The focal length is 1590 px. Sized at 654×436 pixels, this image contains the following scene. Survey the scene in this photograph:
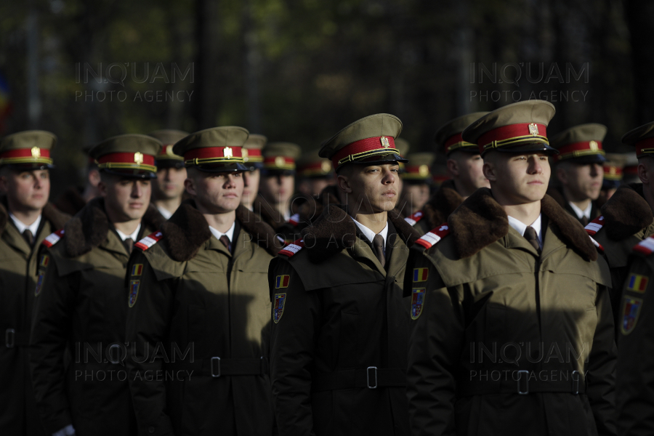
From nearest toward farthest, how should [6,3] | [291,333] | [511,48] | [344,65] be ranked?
[291,333] → [511,48] → [6,3] → [344,65]

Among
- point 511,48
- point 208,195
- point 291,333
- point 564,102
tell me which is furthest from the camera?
point 511,48

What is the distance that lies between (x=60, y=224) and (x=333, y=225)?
20.0ft

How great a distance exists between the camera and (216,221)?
11.0 m

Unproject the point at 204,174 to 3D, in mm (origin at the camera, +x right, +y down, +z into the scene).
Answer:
(-846, -304, 10984)

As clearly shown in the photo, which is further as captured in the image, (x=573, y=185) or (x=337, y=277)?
(x=573, y=185)

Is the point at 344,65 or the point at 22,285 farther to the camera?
the point at 344,65

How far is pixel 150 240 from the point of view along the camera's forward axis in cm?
1067

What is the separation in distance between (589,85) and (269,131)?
1587 inches

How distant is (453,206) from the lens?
13016mm

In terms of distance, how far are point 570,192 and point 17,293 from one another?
5615 millimetres

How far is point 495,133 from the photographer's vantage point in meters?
8.27

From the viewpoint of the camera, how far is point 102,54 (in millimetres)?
68687

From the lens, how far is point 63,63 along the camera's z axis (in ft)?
224

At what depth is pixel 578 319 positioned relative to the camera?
7887mm

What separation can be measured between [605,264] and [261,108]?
230 feet

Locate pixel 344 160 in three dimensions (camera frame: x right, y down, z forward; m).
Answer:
(0.10, -0.34, 9.30)

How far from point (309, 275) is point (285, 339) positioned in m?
0.38

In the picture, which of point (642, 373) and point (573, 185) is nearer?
point (642, 373)

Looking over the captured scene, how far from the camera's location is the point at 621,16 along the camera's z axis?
3869 cm

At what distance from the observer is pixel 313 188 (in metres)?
22.0

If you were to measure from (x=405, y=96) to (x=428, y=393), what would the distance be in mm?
59090

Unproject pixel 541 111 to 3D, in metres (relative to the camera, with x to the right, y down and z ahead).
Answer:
(1.13, -0.56, 8.37)
